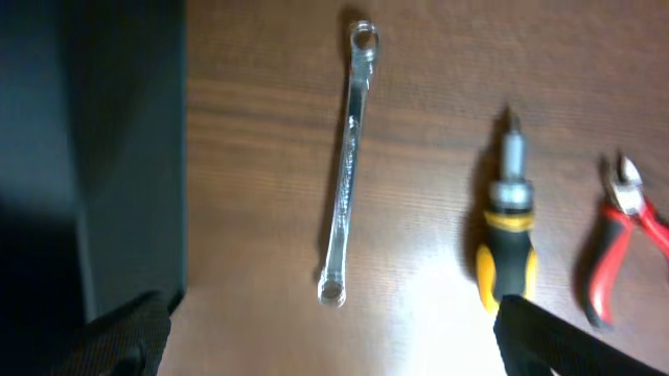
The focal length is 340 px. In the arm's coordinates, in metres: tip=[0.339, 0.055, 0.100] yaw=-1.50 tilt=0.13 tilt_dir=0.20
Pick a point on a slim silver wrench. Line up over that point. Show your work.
Slim silver wrench: at (347, 157)
Where the gripper would land: (335, 188)
Gap right in the picture ≈ 0.007 m
Gap up in the picture ≈ 0.020 m
Picture right, in the arm's axes = (cos(yaw), sin(yaw)) = (cos(-1.50), sin(-1.50)) = (0.071, -0.997)
Picture up, in the arm's axes = (-sin(yaw), cos(yaw)) = (0.997, 0.071)
Move = gap right × picture right + gap up × picture up = 0.007 × (0.071, -0.997) + 0.020 × (0.997, 0.071) = (0.020, -0.006) m
New position = tip + move = (0.339, 0.055) + (0.020, -0.006) = (0.359, 0.049) m
Distance to move = √(0.020² + (-0.006)²) = 0.021 m
Lined up before the move (within 0.02 m)? 0.021 ≥ 0.02, so no
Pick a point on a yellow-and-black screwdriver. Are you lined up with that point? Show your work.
Yellow-and-black screwdriver: at (507, 245)
Where the gripper would land: (335, 188)
Gap right in the picture ≈ 0.096 m
Gap up in the picture ≈ -0.024 m
Picture right, in the arm's axes = (cos(yaw), sin(yaw)) = (cos(-1.50), sin(-1.50)) = (0.071, -0.997)
Picture up, in the arm's axes = (-sin(yaw), cos(yaw)) = (0.997, 0.071)
Move = gap right × picture right + gap up × picture up = 0.096 × (0.071, -0.997) + (-0.024) × (0.997, 0.071) = (-0.017, -0.097) m
New position = tip + move = (0.339, 0.055) + (-0.017, -0.097) = (0.322, -0.042) m
Distance to move = √((-0.017)² + (-0.097)²) = 0.098 m
Lined up (within 0.02 m)? 0.098 ≥ 0.02, so no
